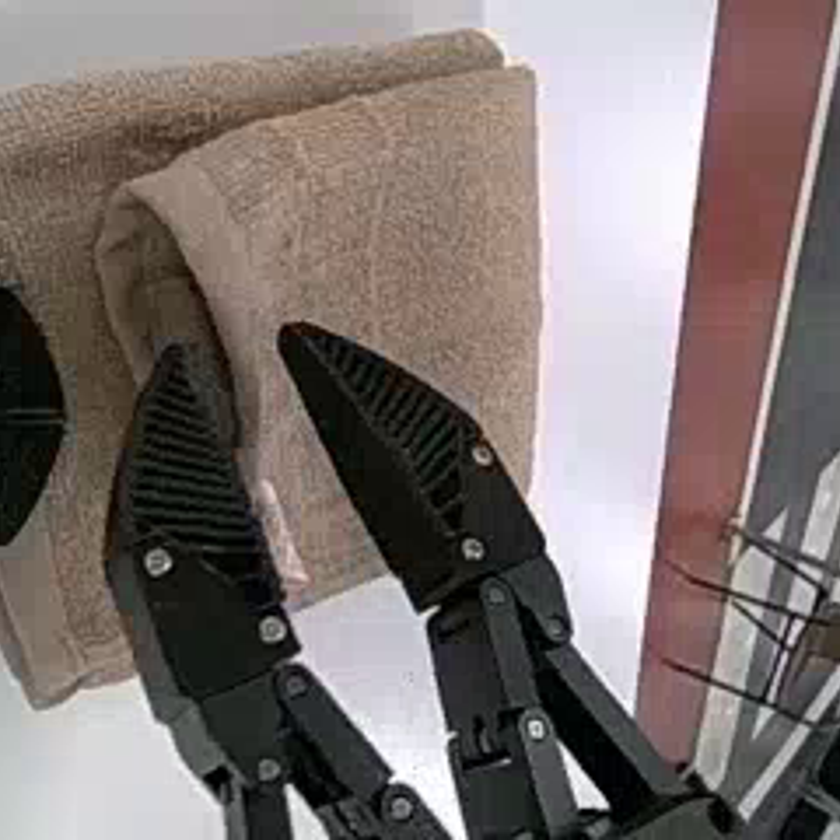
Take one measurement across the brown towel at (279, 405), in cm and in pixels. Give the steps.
True size ≈ 16.8 cm
Edge pixels: (165, 70), (342, 590)
Apparent size = √((342 − 165)² + (590 − 70)²) = 549 px
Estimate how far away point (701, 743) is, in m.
3.953
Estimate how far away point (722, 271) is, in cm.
243.7
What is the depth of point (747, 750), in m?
4.653
